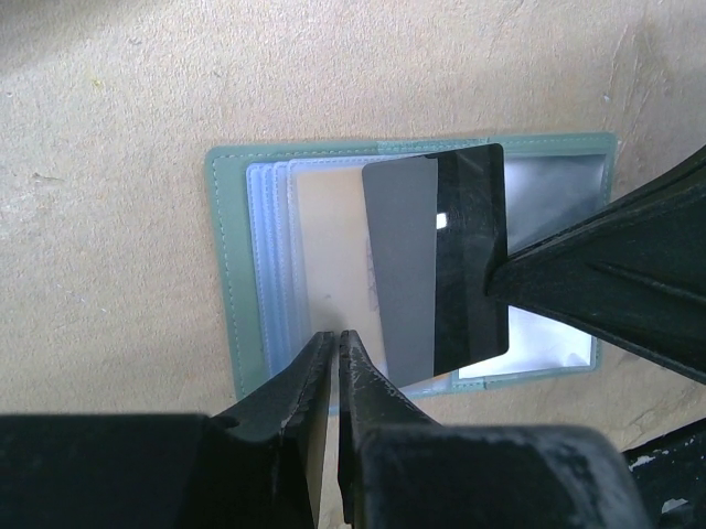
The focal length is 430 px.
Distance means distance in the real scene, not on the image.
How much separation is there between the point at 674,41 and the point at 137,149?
0.716 feet

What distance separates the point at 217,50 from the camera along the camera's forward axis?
13.6 centimetres

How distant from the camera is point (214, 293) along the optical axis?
0.493 feet

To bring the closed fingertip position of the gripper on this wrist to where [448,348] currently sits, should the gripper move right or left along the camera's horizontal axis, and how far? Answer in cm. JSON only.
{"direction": "right", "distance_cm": 4.3}

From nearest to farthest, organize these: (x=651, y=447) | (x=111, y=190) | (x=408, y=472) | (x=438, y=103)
1. (x=408, y=472)
2. (x=111, y=190)
3. (x=438, y=103)
4. (x=651, y=447)

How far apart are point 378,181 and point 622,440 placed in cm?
19.0

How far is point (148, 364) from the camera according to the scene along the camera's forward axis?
14.9cm

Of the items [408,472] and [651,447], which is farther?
[651,447]

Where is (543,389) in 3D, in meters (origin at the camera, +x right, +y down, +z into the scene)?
(0.086, 0.057, 0.199)

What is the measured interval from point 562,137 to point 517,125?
21 millimetres

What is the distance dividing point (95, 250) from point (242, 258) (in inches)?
1.82

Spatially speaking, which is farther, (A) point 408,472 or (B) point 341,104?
(B) point 341,104

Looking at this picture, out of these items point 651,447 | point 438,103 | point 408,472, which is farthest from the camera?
point 651,447

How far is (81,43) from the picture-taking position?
126 millimetres

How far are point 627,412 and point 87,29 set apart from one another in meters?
0.277

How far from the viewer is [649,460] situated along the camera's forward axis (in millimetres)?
224

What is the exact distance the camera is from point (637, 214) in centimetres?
12.9

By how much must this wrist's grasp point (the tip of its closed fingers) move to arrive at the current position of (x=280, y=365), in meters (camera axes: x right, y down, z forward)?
(-0.020, 0.010, 0.007)

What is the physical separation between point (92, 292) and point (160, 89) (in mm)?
69

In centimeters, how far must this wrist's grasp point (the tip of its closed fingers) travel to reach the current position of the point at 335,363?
1.0

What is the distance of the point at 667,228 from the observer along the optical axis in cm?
12.6

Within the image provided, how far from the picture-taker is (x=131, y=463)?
31mm

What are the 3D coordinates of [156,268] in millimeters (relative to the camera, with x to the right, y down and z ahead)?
(-68, 0, 143)

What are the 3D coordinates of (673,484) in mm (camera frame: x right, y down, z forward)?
(172, 118, 231)

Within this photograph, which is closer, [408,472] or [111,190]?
[408,472]

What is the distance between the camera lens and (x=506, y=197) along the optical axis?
0.169 m

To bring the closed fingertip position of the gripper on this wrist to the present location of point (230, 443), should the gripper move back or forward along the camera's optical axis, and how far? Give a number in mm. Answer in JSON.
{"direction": "back", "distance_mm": 108}
